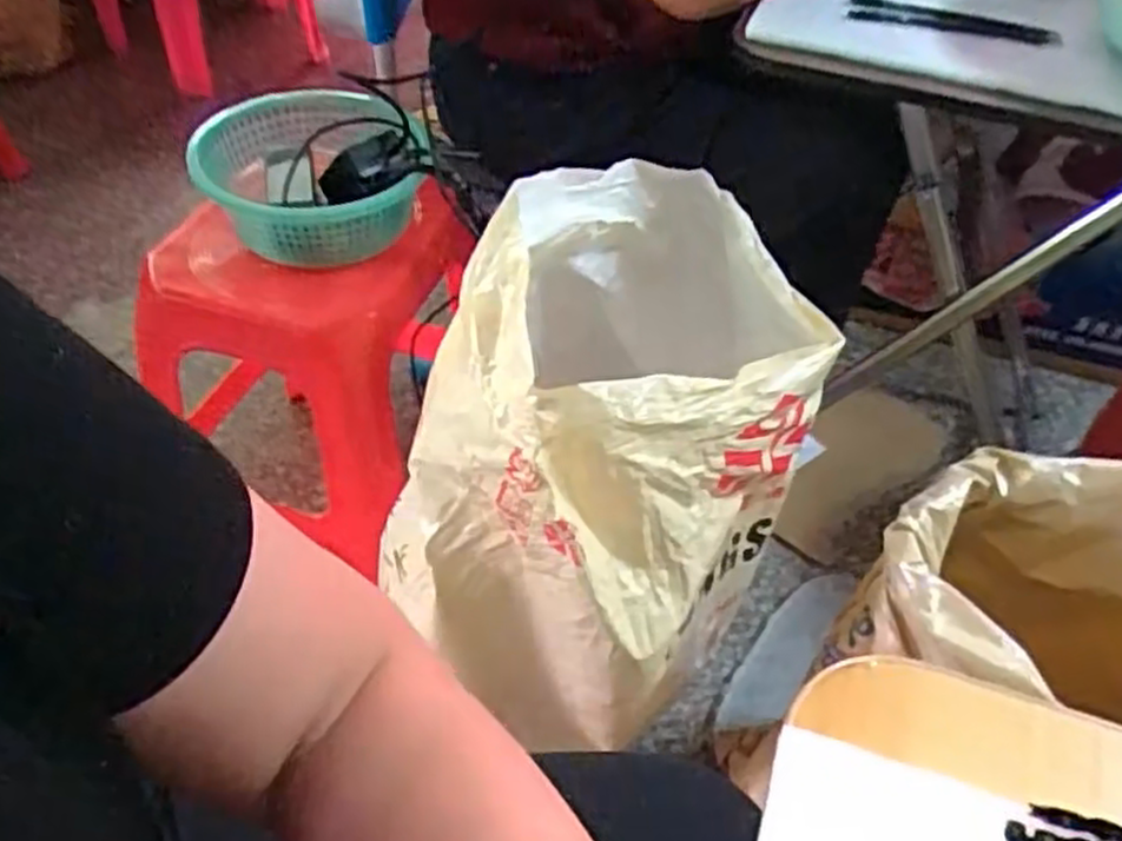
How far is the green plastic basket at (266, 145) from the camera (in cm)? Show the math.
Opposite edges: (187, 177), (424, 177)
Real size ≈ 24.8 cm
Apparent size = 424 - 187 = 237 px
Focal length ≈ 920 px
Distance from the camera = focal length * real size / apparent size = 920 * 24.8 / 237 = 96.3 cm
